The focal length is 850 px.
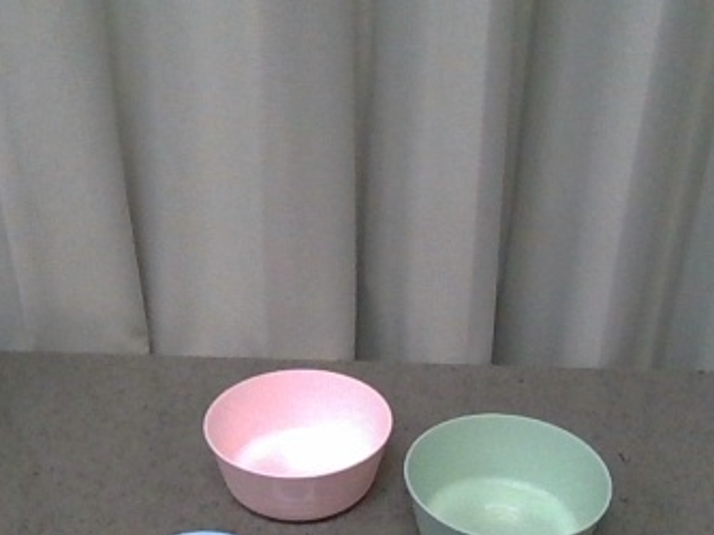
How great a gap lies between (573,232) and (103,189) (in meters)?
0.363

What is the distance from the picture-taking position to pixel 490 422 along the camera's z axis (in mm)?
541

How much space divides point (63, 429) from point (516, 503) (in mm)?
327

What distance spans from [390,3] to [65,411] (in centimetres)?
37.7

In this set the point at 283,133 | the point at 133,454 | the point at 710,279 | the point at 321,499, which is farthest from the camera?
the point at 710,279

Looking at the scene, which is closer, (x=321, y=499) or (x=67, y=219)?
(x=321, y=499)

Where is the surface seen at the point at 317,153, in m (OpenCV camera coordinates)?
(-0.029, -0.082, 0.631)

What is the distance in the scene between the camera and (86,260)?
670mm

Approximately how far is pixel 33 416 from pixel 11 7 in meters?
0.286

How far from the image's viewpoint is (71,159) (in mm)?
629

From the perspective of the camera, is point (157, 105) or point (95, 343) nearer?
point (157, 105)

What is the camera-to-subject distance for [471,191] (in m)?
0.640

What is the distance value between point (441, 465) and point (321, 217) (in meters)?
0.218

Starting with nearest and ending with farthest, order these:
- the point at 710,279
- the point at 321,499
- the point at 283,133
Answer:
1. the point at 321,499
2. the point at 283,133
3. the point at 710,279

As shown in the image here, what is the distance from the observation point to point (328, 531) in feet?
1.670

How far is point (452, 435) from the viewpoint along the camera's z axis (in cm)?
53.5

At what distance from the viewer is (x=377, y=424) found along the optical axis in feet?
1.820

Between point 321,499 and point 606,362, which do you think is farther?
point 606,362

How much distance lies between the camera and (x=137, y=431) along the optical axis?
1.992 ft

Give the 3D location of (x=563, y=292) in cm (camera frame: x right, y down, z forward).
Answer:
(16.8, 2.1, 70.1)

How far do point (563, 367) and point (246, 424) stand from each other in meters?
0.288

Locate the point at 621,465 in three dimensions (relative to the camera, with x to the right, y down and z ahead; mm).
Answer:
(181, 135, 575)

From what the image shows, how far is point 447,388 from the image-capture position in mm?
667
